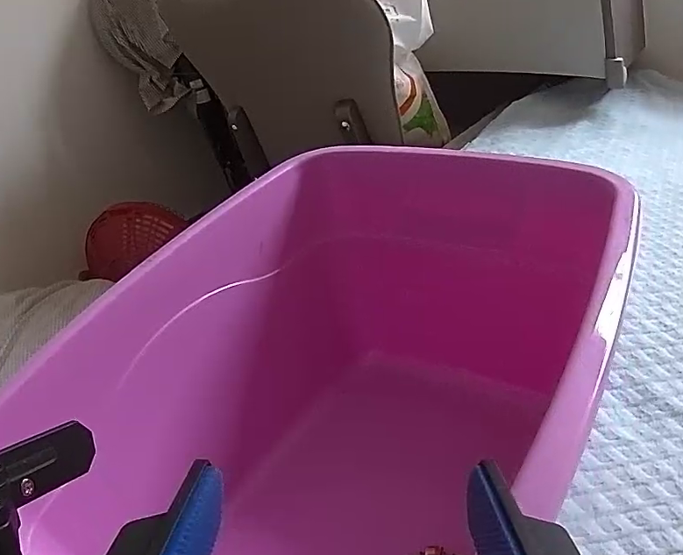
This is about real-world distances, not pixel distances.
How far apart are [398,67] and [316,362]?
62.1 cm

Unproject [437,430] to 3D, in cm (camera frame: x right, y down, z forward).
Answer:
(7.3, 11.4, 39.1)

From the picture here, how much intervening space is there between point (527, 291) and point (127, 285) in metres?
0.259

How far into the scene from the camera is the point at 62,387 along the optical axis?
0.260m

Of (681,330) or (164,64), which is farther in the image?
(164,64)

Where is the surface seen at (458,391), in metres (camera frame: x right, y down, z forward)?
(0.094, 0.091, 0.420)

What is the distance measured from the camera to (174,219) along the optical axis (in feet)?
3.381

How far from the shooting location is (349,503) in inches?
13.84

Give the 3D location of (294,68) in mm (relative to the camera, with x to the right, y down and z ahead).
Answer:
(-77, -346, 842)

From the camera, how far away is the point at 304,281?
41.5 cm

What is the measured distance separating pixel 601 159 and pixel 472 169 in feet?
1.620

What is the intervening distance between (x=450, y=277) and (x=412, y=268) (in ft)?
0.101

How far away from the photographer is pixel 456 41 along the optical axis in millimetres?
973

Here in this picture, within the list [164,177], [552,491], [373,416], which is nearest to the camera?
[552,491]

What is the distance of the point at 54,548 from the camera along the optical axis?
0.801 feet

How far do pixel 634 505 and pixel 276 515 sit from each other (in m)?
0.252

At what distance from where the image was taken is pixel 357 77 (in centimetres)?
80.8

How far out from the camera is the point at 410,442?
0.387 meters

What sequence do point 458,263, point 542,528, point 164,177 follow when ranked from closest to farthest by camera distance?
point 542,528 < point 458,263 < point 164,177

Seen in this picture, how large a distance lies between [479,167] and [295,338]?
0.189 m

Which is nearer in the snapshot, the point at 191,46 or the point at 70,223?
the point at 191,46

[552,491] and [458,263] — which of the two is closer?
[552,491]

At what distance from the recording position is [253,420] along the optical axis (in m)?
0.387
